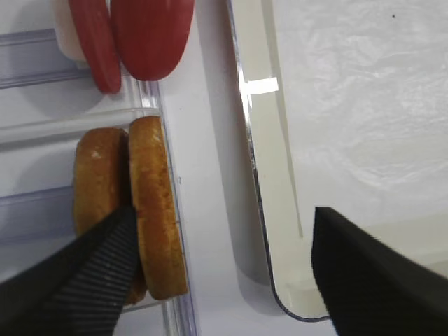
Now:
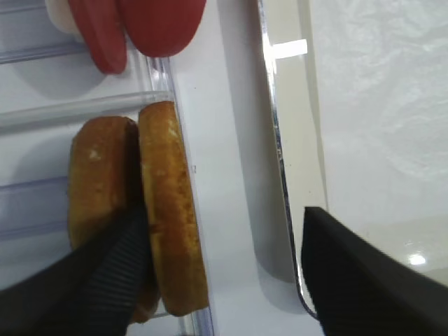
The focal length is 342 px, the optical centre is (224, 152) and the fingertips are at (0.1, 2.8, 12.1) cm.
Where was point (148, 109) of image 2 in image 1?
[137, 121]
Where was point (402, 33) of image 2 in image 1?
[356, 63]
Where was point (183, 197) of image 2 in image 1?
[163, 187]
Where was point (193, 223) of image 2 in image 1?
[171, 209]
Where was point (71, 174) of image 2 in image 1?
[76, 171]
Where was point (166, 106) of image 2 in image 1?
[152, 118]
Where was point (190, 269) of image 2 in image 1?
[168, 249]
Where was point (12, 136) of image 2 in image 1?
[16, 151]
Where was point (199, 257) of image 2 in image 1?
[175, 239]
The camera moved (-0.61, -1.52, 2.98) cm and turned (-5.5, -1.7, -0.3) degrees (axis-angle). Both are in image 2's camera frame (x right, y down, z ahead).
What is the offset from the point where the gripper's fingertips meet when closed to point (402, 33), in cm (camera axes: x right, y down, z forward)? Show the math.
Same point in image 1: (356, 63)
Lens distortion: small
Without the rotation = (356, 63) rotated by (5.5, 1.7, 0.3) degrees = (373, 26)
Shift in x = 373 − 402 = -29 px
Pixels from centre = 373 − 224 = 149 px
Depth = (focal length × move right − pixels from centre × move ahead) ÷ shift = (342 × (-0.61) − 149 × 2.98) ÷ (-29) = (-208.62 − 444.02) ÷ (-29) = -652.64 ÷ (-29) = 22.5 cm
Right of the camera ≈ 11.6 cm
Down from the camera ≈ -7.7 cm
From the fingertips = (right, down, depth) − fingertips = (11.6, -7.7, 22.5) − (0.1, 2.8, 12.1) = (11.5, -10.5, 10.4) cm
Between the fingers? no
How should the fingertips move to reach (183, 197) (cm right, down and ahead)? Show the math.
Same point in image 1: (163, 187)
Lens distortion: small
Without the rotation = (163, 187) rotated by (5.5, 1.7, 0.3) degrees = (174, 154)
Shift in y = 154 − 197 = -43 px
Pixels from centre = 154 − 152 = 2 px
Depth = (focal length × move down − pixels from centre × move ahead) ÷ shift = (342 × (-1.52) − 2 × 2.98) ÷ (-43) = (-519.84 − 5.96) ÷ (-43) = -525.8 ÷ (-43) = 12.2 cm
Right of the camera = (x − centre x) × depth ÷ focal length = (183 − 224) × 12.2 ÷ 342 = -1.5 cm
Down from the camera = (y − centre y) × depth ÷ focal length = (197 − 152) × 12.2 ÷ 342 = 1.6 cm
From the fingertips = (right, down, depth) − fingertips = (-1.5, 1.6, 12.2) − (0.1, 2.8, 12.1) = (-1.6, -1.2, 0.1) cm
Between the fingers? maybe
